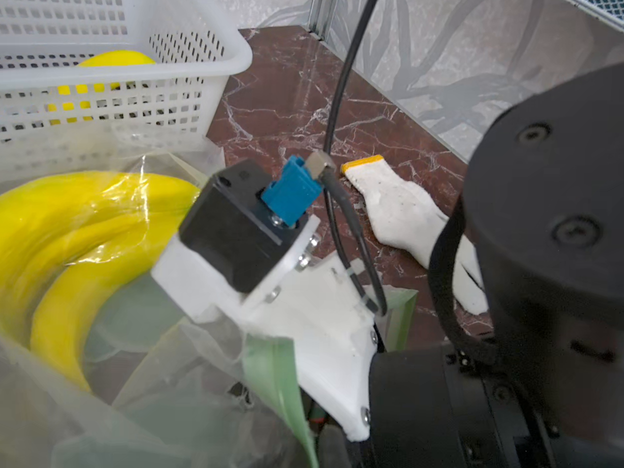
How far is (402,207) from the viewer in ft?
1.26

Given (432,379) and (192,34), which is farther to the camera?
(192,34)

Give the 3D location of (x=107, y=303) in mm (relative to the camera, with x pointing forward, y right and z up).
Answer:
(230, -140, -45)

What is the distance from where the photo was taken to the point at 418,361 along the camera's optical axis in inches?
4.94

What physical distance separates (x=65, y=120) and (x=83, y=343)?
0.16 metres

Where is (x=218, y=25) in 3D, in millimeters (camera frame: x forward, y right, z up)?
(326, -87, 180)

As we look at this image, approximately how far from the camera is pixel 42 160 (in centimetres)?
24.6

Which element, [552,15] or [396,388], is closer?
[396,388]

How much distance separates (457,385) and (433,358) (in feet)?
0.04

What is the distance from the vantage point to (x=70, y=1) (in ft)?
1.27

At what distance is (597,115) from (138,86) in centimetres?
28.8

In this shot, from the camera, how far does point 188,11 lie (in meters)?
0.36

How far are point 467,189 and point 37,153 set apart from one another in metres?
0.29

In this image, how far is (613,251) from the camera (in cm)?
5.1

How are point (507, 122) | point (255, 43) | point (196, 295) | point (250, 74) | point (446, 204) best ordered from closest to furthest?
point (507, 122)
point (196, 295)
point (446, 204)
point (250, 74)
point (255, 43)

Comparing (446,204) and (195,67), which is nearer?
(195,67)

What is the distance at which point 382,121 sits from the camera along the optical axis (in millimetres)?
517

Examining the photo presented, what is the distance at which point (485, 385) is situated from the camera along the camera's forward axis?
108 mm

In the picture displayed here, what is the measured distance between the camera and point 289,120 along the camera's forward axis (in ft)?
1.47

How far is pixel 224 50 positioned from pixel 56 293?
0.767 ft

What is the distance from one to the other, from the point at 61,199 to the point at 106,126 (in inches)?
3.42

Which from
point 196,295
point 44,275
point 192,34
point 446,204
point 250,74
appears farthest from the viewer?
point 250,74

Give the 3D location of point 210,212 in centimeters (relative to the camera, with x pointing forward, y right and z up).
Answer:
(11.3, -3.4, 0.6)
